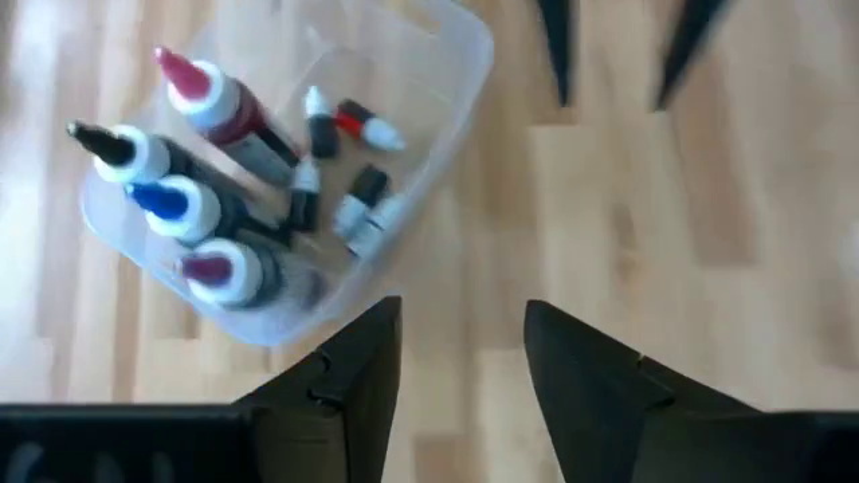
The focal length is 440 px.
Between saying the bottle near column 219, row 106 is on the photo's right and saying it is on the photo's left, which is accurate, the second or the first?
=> The second.
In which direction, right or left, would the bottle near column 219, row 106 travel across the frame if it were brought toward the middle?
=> Right.
